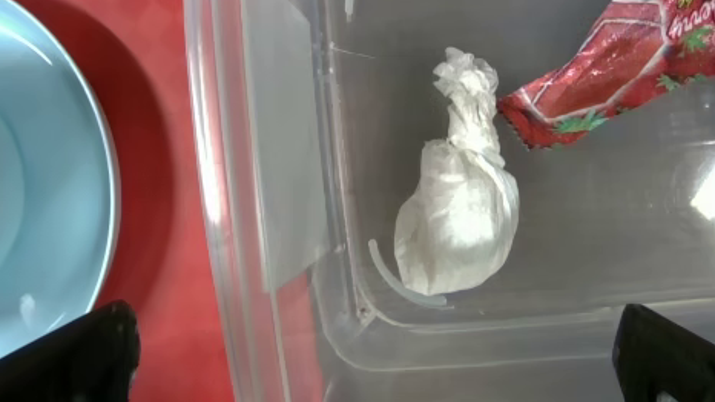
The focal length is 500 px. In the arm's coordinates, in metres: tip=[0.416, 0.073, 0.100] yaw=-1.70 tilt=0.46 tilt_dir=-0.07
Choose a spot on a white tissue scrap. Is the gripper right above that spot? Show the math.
White tissue scrap: at (461, 207)
Going straight down, the gripper lands at: (384, 238)
Offset right in the picture: about 0.025 m
Offset up in the picture: about 0.016 m
Picture right, in the arm's axes = (cos(yaw), sin(yaw)) = (cos(-1.70), sin(-1.70)) = (-0.129, -0.992)
Picture up, in the arm's axes = (-sin(yaw), cos(yaw)) = (0.992, -0.129)
Move = offset right * picture right + offset up * picture up = 0.025 * (-0.129, -0.992) + 0.016 * (0.992, -0.129) = (0.013, -0.027) m
Goal = tip + move = (0.416, 0.073) + (0.013, -0.027) = (0.429, 0.046) m
Length of the move = sqrt(0.013^2 + (-0.027)^2) = 0.030 m
Lined up (within 0.02 m)? 0.030 >= 0.02, so no
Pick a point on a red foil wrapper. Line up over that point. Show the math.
Red foil wrapper: at (672, 16)
Going straight down, the gripper lands at: (384, 238)
Offset right in the picture: about 0.106 m
Offset up in the picture: about 0.085 m
Picture right, in the arm's axes = (cos(yaw), sin(yaw)) = (cos(-1.70), sin(-1.70)) = (-0.129, -0.992)
Picture up, in the arm's axes = (-sin(yaw), cos(yaw)) = (0.992, -0.129)
Move = offset right * picture right + offset up * picture up = 0.106 * (-0.129, -0.992) + 0.085 * (0.992, -0.129) = (0.071, -0.116) m
Goal = tip + move = (0.416, 0.073) + (0.071, -0.116) = (0.487, -0.043) m
Length of the move = sqrt(0.071^2 + (-0.116)^2) = 0.136 m
Lined up before the move (within 0.02 m)? 0.136 >= 0.02, so no
